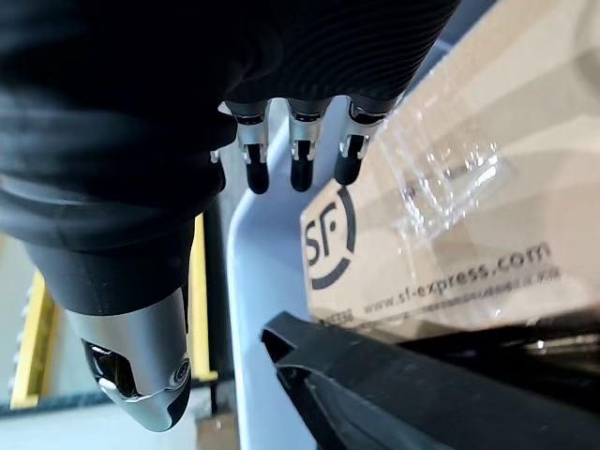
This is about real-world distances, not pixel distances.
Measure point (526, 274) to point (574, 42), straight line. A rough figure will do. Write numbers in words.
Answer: eight centimetres
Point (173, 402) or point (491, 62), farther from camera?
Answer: point (491, 62)
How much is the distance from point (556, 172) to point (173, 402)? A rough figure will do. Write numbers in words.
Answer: fifteen centimetres
